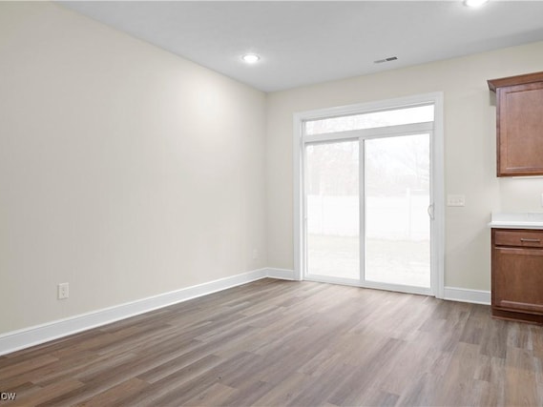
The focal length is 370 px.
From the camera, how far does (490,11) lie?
317cm

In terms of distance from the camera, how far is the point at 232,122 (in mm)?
4929

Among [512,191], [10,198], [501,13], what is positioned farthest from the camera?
[512,191]

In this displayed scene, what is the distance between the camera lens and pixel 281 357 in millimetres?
2633

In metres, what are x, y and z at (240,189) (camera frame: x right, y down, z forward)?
(-0.43, -0.19, 5.07)

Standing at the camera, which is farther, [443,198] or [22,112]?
[443,198]

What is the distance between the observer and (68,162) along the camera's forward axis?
3100 millimetres

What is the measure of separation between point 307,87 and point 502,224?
3.00 meters

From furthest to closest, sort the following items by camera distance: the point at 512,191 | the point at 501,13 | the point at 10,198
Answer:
the point at 512,191 → the point at 501,13 → the point at 10,198

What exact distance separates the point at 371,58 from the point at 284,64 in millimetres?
988

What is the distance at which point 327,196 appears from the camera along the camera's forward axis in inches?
204

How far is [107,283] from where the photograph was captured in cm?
340

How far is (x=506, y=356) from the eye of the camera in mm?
2636

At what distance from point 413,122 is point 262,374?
3447 millimetres

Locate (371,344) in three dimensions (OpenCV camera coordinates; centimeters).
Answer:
(77, 109, 287)

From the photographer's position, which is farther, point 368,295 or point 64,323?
point 368,295

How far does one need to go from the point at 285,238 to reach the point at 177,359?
3.01 meters

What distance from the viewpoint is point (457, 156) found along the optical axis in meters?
4.19

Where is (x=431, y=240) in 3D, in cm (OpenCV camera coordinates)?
(188, 44, 438)

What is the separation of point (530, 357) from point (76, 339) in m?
3.39

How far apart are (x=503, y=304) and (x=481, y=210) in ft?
3.42

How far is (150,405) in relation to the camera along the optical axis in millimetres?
2010

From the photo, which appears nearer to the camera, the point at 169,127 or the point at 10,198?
the point at 10,198
